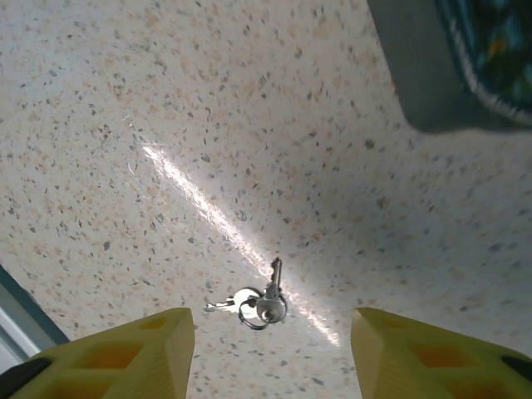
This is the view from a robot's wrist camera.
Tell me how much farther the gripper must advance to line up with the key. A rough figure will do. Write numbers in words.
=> five centimetres
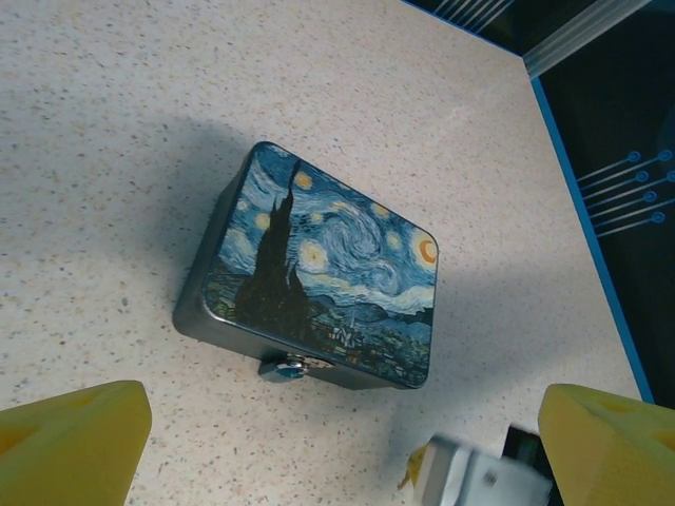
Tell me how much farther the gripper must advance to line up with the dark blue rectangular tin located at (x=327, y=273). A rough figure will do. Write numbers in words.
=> seventeen centimetres
